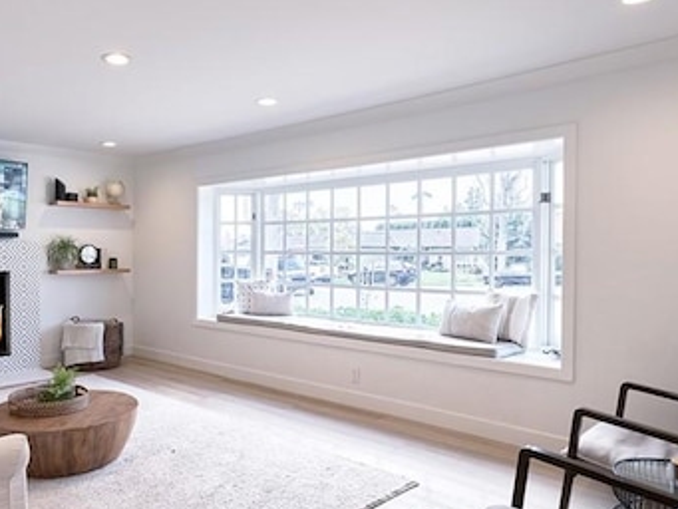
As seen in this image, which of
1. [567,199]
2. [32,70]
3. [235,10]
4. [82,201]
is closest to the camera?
[235,10]

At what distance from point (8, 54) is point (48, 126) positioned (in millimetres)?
1816

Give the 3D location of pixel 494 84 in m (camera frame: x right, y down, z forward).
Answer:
(0.94, -1.07, 3.65)

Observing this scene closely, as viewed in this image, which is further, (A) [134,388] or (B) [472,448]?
(A) [134,388]

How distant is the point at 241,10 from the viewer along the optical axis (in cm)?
242

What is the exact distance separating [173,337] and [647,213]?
4397 millimetres

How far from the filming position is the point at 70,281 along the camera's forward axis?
18.2 feet

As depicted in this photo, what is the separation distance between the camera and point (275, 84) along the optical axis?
11.6 feet

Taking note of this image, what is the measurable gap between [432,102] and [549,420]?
7.31 feet

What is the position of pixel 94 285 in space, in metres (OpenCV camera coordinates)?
(-2.81, 0.35, 5.78)

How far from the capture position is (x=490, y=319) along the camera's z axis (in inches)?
160

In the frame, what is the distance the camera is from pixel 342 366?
4498mm

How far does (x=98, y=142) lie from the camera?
5.13 meters

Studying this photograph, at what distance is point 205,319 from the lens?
549 centimetres

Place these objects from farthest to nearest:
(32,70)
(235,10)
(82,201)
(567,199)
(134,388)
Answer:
(82,201) > (134,388) > (567,199) > (32,70) > (235,10)

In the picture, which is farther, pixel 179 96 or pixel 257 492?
pixel 179 96

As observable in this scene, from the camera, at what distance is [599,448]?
2692mm

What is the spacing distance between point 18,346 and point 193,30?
160 inches

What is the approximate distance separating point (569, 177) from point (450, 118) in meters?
0.91

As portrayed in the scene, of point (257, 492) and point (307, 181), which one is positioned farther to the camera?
point (307, 181)

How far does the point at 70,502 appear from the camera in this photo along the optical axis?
2.47m

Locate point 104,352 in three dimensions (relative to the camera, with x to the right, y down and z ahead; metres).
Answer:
(-2.51, 1.05, 5.39)

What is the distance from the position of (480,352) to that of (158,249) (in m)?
3.70
